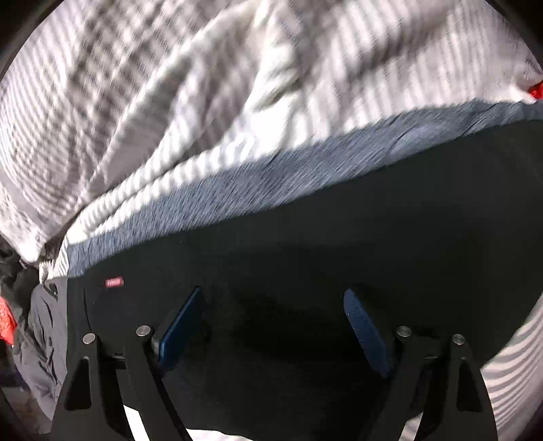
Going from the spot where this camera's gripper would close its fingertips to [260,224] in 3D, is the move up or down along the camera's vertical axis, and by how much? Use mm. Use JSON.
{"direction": "up", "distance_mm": 38}

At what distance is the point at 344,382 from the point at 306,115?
181 mm

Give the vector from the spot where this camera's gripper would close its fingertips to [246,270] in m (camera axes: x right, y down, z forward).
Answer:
(-0.015, -0.008, 0.003)

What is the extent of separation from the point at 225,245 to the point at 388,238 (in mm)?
111

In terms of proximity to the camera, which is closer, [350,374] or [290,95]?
[350,374]

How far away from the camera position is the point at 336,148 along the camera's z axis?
138mm

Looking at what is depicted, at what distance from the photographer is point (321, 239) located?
13.0 cm

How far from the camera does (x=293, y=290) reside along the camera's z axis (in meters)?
0.12

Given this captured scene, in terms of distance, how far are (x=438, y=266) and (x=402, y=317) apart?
43 mm

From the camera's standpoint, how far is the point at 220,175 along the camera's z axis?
164mm

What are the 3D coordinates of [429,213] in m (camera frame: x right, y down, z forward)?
(0.109, -0.011, 0.111)

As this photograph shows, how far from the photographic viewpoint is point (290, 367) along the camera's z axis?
0.337 ft

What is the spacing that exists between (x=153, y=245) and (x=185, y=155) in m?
0.09

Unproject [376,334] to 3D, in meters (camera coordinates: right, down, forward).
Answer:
(0.043, 0.042, 0.067)

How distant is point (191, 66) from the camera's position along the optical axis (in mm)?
116

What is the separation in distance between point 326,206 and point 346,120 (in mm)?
70

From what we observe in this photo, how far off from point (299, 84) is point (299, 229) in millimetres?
110

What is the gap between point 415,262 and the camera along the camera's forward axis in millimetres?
108

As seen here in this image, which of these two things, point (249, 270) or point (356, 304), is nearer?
point (356, 304)

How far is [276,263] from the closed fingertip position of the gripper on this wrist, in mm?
14

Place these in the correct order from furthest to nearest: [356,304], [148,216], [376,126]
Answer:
1. [148,216]
2. [376,126]
3. [356,304]

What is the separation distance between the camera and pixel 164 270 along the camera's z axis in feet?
0.50

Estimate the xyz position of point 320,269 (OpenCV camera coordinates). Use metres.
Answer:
(0.031, 0.025, 0.123)

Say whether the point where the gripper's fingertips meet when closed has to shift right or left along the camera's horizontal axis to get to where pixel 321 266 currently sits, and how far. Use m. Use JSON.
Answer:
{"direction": "right", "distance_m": 0.032}

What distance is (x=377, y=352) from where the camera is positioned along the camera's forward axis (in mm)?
63

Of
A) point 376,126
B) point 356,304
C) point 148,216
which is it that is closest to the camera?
point 356,304

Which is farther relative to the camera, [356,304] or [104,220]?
[104,220]
